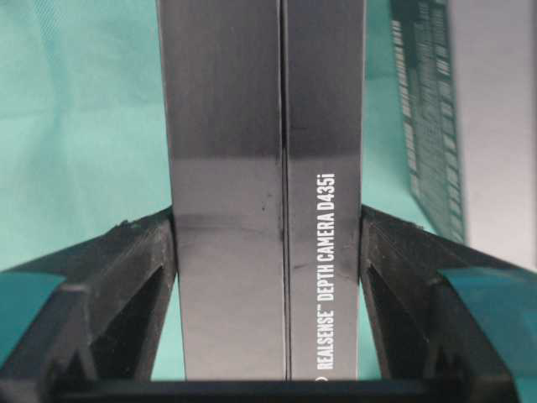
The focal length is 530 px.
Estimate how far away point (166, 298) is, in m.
0.149
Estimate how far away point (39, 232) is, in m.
0.323
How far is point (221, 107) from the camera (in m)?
0.139
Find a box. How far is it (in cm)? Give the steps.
Location: (264, 210)
Opposite edges: (172, 190), (361, 190)
Size in pixels = 361 − 172 = 189 px
Actual size ≈ 5.1 cm
Depth = focal length × actual size ÷ size in pixels = 530 × 5.1 ÷ 189 = 14.3 cm
